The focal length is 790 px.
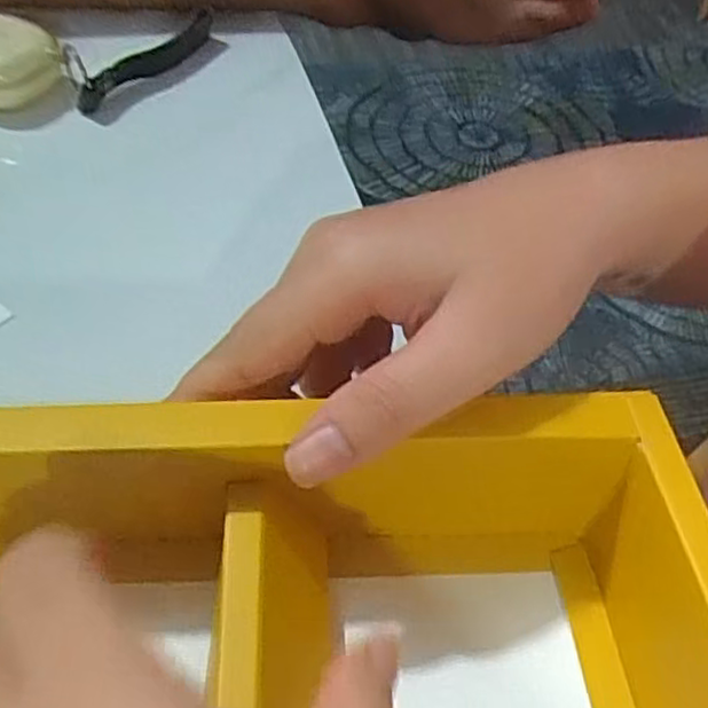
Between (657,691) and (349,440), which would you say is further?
(657,691)

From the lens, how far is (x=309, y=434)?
0.661 ft

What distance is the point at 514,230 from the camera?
21.3 cm

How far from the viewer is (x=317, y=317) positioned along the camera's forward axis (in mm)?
218

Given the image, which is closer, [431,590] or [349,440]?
[349,440]

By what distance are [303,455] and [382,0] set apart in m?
0.343

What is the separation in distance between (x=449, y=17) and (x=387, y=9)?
4.4 centimetres

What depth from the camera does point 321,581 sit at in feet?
0.811

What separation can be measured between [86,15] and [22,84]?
0.098 metres

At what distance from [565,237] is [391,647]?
0.382ft

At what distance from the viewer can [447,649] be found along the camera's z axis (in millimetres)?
238

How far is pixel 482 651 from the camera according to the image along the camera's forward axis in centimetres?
23.8

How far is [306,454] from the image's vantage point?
0.660 ft

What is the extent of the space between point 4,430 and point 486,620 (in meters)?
0.151

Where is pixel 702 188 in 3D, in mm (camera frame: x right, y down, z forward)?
(111, -53, 255)

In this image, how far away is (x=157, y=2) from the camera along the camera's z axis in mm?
463

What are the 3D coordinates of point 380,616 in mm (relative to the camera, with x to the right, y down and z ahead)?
(8, 81, 242)

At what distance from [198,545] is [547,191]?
15.1 centimetres

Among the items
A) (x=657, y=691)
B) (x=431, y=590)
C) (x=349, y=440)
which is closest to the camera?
(x=349, y=440)

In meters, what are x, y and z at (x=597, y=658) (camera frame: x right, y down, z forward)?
(0.074, 0.092, 0.239)

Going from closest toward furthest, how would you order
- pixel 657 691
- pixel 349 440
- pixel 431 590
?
pixel 349 440 → pixel 657 691 → pixel 431 590

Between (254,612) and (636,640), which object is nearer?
(254,612)

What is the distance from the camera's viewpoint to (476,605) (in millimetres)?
246
